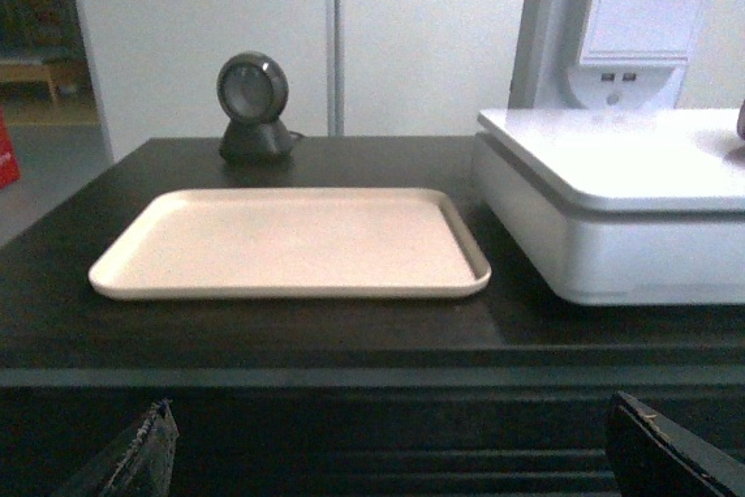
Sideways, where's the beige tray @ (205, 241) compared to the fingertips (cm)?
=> left 13.0
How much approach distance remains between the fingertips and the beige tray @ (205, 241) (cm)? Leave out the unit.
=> 36.5
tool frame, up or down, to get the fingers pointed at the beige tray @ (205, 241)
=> down
